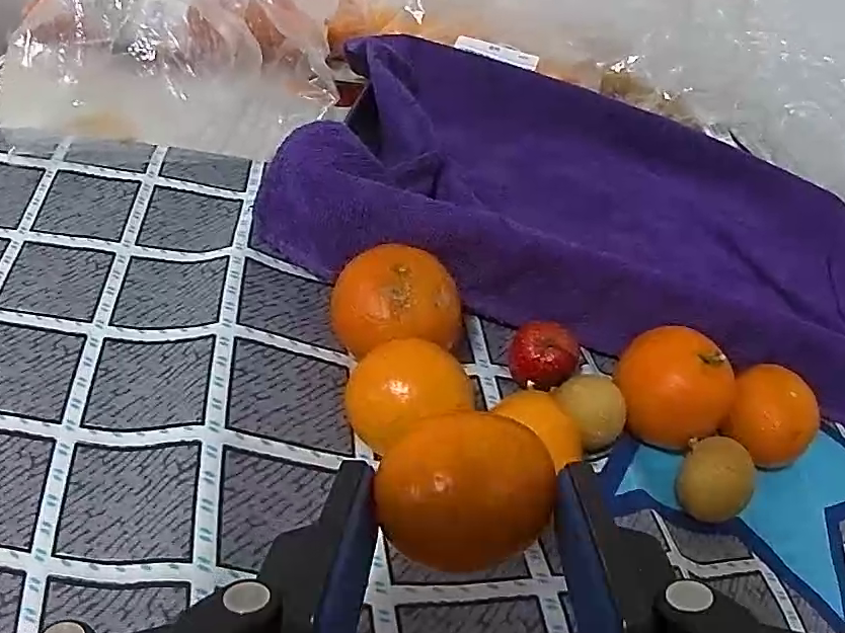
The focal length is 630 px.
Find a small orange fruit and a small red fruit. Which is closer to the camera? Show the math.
Small orange fruit: pixel (404, 383), depth ~ 15.8 cm
Small red fruit: pixel (545, 350), depth ~ 19.7 cm
Depths: 15.8 < 19.7
Closer: small orange fruit
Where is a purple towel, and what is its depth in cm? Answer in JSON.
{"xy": [579, 209], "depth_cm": 30.5}
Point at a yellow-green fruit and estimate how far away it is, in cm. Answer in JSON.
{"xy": [714, 483], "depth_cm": 17.3}
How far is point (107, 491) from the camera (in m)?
0.133
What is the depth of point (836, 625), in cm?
15.7
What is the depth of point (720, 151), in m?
0.383
